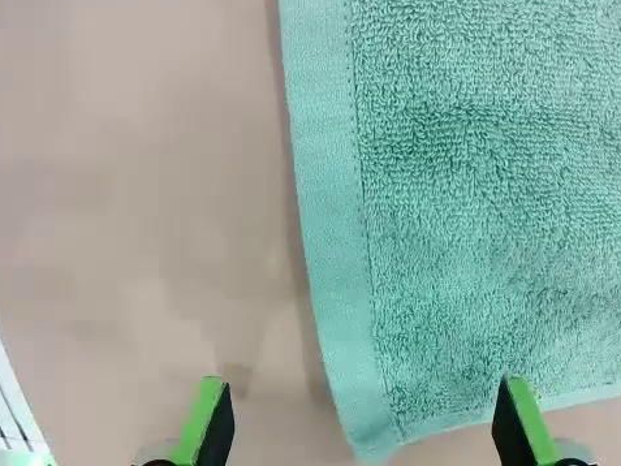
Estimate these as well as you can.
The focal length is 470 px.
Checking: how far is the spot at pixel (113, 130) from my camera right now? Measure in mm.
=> 123 mm, roughly.
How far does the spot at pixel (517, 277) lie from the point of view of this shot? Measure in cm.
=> I'd say 13.3 cm.
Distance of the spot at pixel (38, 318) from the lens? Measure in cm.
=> 14.3 cm.
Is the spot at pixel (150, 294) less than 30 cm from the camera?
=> yes
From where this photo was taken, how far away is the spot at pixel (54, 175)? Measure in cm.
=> Depth: 12.7 cm.
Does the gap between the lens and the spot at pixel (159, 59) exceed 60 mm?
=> yes
